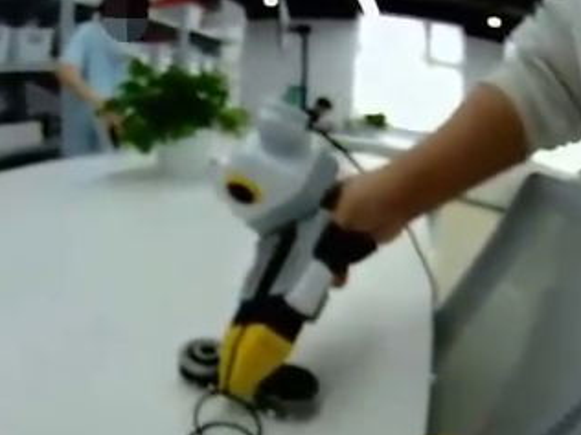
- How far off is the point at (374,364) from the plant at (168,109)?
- 76.3cm
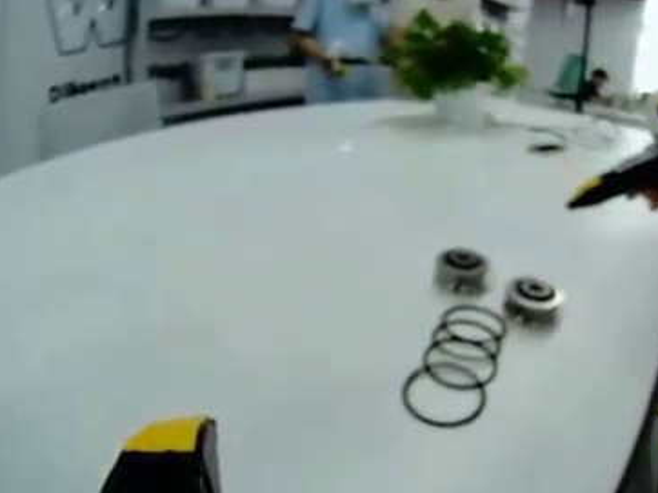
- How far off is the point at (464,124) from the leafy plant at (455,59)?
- 18.0cm
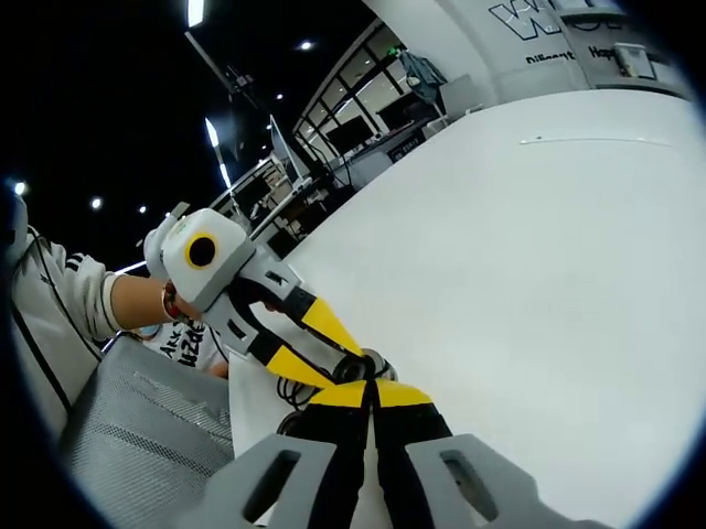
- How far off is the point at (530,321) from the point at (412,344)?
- 8.0cm
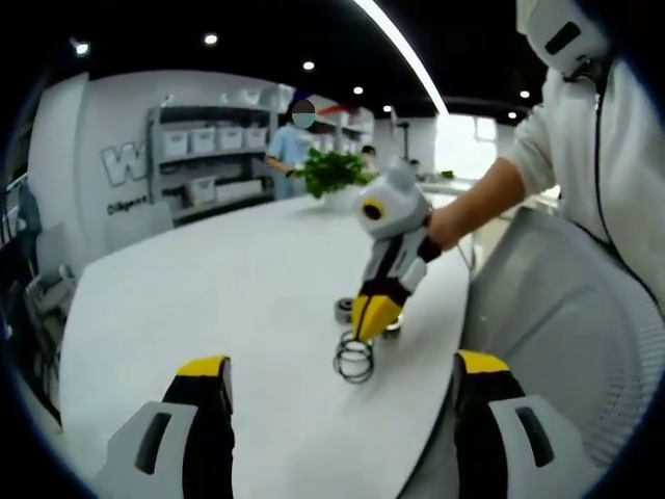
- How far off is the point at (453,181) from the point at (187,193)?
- 455.2cm
